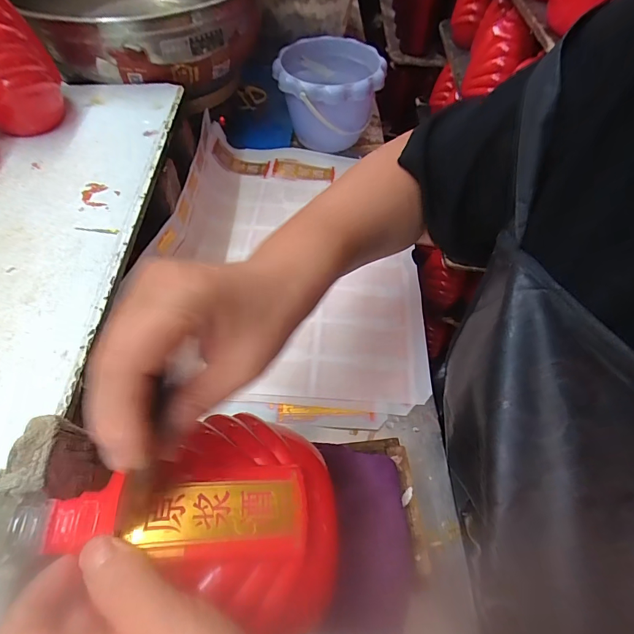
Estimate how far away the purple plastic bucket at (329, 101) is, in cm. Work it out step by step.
Endpoints: (329, 36), (329, 153)
Physical size ≈ 18.4 cm
Apparent size = 153 − 36 = 117 px
Focal length ≈ 390 px
Depth = focal length × physical size / apparent size = 390 × 18.4 / 117 = 61.3 cm
